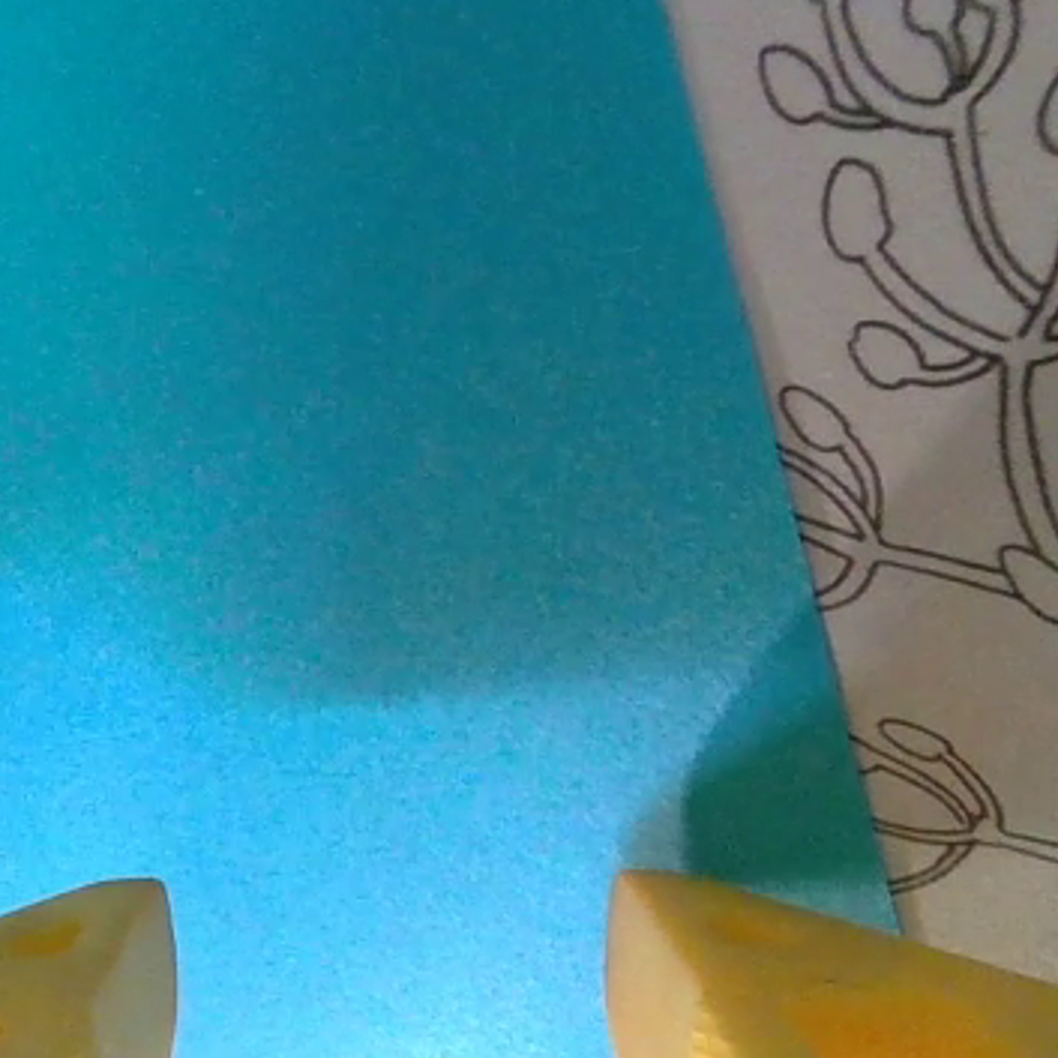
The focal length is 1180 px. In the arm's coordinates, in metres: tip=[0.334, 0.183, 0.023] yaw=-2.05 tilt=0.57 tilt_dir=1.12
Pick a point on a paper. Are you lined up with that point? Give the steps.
Paper: pixel (223, 397)
Going straight down, the gripper lands at: (459, 845)
Offset right in the image ≈ -0.021 m
Offset up in the image ≈ 0.038 m
Image right, in the arm's axes = (cos(yaw), sin(yaw)) = (cos(-2.05), sin(-2.05)) = (-0.461, -0.887)
Image up, in the arm's axes = (-sin(yaw), cos(yaw)) = (0.887, -0.461)
Move = offset right × image right + offset up × image up = -0.021 × (-0.461, -0.887) + 0.038 × (0.887, -0.461) = (0.043, 0.001) m
Goal = tip + move = (0.334, 0.183) + (0.043, 0.001) = (0.377, 0.184) m
Length of the move = √(0.043² + 0.001²) = 0.043 m
Lined up (within 0.02 m)? 0.043 ≥ 0.02, so no
